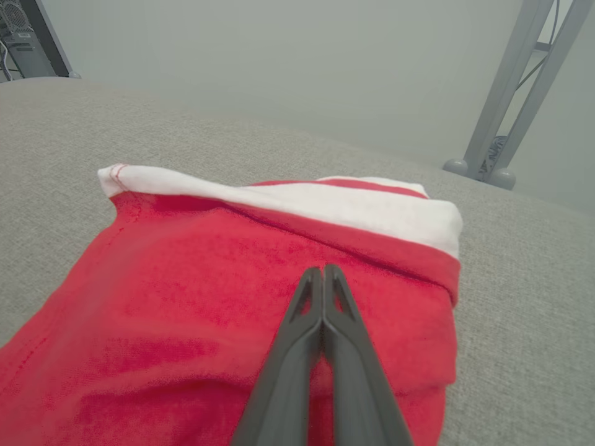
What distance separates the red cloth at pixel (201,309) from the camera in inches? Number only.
3.9
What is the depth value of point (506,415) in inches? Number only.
4.0
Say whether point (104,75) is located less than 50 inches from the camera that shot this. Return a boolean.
True
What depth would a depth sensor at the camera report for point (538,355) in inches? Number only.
4.8
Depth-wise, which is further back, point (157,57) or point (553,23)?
point (157,57)
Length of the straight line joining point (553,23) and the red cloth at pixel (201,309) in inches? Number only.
19.8
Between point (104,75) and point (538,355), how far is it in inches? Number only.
38.0
